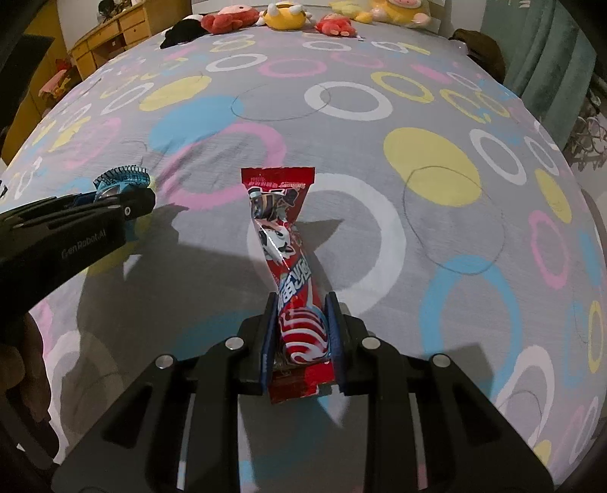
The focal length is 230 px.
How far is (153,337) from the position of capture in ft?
0.367

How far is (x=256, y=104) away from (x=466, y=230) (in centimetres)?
24.1

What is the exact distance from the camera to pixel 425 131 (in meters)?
0.215

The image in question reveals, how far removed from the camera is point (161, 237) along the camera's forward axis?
0.472 ft

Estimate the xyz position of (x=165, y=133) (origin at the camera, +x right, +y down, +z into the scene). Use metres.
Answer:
(-0.149, -0.119, 0.199)

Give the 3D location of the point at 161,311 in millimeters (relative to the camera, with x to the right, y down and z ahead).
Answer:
(-87, 42, 120)

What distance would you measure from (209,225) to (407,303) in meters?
0.137

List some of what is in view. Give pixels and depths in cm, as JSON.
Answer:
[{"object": "long red candy wrapper", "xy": [279, 228], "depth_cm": 10.6}, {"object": "blue packet", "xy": [121, 180], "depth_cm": 12.2}]

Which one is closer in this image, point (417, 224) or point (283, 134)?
point (417, 224)

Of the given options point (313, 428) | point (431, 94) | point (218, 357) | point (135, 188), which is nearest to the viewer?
point (218, 357)

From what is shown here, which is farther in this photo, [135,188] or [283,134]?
[283,134]

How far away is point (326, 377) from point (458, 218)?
0.157 metres

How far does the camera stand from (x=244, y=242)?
14.4 cm

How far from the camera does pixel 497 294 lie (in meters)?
0.129

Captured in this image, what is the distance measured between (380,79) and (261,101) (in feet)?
0.634

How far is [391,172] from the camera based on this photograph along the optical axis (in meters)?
0.178

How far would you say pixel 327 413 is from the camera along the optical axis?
0.324 feet

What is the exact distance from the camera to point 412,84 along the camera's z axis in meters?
0.285
